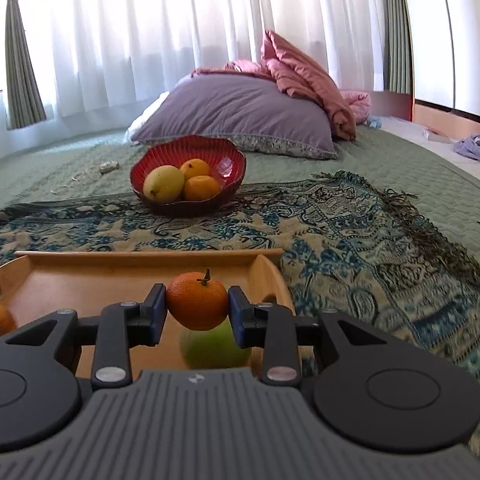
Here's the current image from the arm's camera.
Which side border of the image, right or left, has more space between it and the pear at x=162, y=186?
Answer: right
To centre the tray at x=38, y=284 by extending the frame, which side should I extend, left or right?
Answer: left
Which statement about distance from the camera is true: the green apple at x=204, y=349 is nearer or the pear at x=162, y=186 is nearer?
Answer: the green apple is nearer
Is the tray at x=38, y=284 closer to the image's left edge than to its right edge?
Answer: yes
